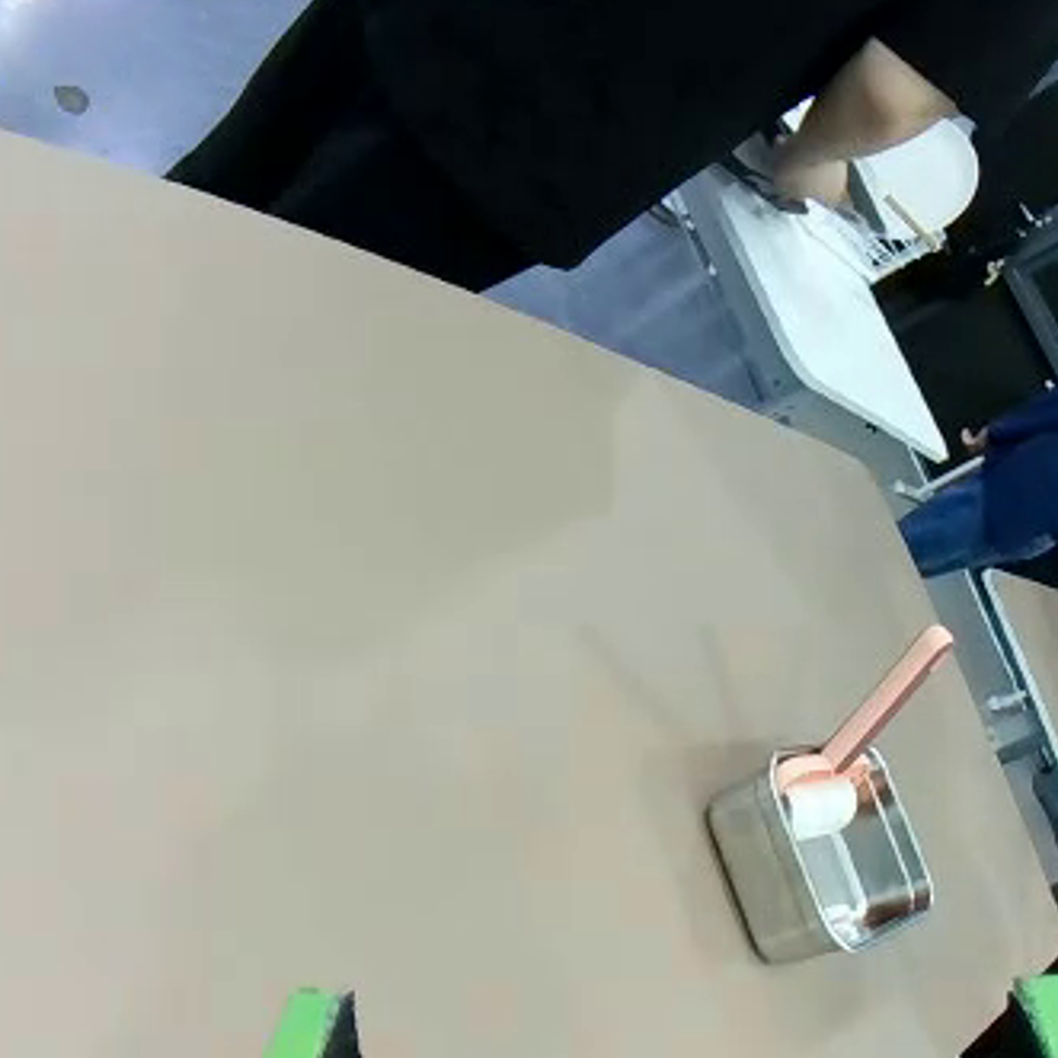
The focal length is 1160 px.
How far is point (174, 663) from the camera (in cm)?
41.4
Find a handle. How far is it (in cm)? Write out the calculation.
Pixel: (938, 640)
Endpoints: (828, 765), (946, 630)
Apparent span = sqrt((946 - 828)**2 + (765 - 630)**2) = 179 px
Physical span ~ 10.8 cm
Depth = focal length * physical span / apparent span = 1160 * 10.8 / 179 = 70.0 cm
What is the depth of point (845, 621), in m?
1.026
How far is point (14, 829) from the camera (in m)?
0.331
